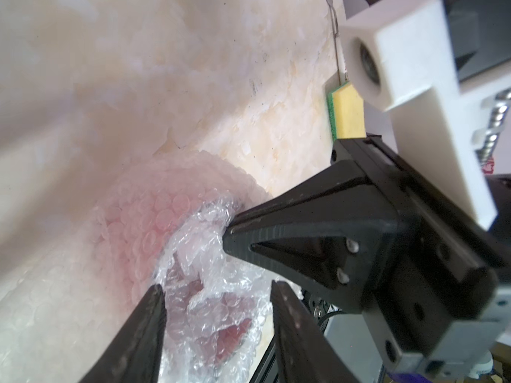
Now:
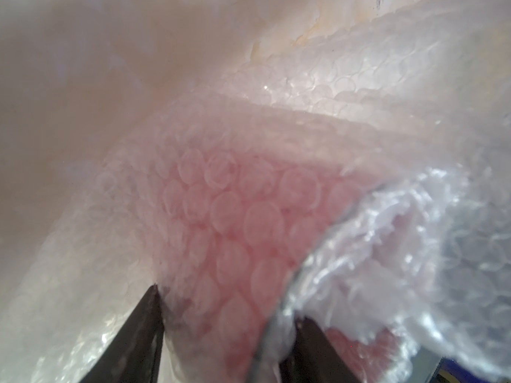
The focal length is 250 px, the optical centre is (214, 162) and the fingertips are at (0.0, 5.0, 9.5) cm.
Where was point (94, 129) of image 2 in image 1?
[62, 195]
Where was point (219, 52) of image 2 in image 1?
[145, 137]
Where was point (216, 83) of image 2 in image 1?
[145, 160]
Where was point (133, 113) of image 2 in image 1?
[88, 182]
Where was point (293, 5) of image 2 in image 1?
[193, 102]
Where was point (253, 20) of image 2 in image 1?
[166, 115]
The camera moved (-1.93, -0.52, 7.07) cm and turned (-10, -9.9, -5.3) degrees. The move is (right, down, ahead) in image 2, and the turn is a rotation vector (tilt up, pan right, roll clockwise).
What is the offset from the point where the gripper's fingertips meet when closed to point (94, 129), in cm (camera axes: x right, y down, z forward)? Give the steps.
Same point in image 1: (62, 195)
Lens distortion: small
Corrected for the turn = (62, 195) rotated by (10, 9.9, 5.3) degrees = (116, 139)
Parallax in x = 116 - 94 = 22 px
Pixels from centre = 116 - 214 = -98 px
Depth = (focal length * move right - pixels from centre * move ahead) / parallax = (250 * (-1.93) - (-98) * 7.07) / 22 = (-482.5 - (-692.86)) / 22 = 210.36 / 22 = 9.6 cm
Right of the camera = (x - centre x) * depth / focal length = (94 - 214) * 9.6 / 250 = -4.6 cm
Down from the camera = (y - centre y) * depth / focal length = (129 - 162) * 9.6 / 250 = -1.3 cm
From the fingertips = (right, down, depth) - fingertips = (-4.6, -1.3, 9.6) - (0.0, 5.0, 9.5) = (-4.6, -6.3, 0.1) cm
If I closed now, would that point be between the fingertips? no
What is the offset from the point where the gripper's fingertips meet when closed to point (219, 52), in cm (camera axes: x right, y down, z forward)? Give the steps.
Same point in image 1: (145, 137)
Lens distortion: small, but non-square pixels can throw off triangulation
Depth ≈ 12.5 cm
Right of the camera ≈ 0.2 cm
Down from the camera ≈ -5.1 cm
From the fingertips = (right, down, depth) - fingertips = (0.2, -5.1, 12.5) - (0.0, 5.0, 9.5) = (0.2, -10.1, 3.0) cm
If I closed now, would that point be between the fingertips? no
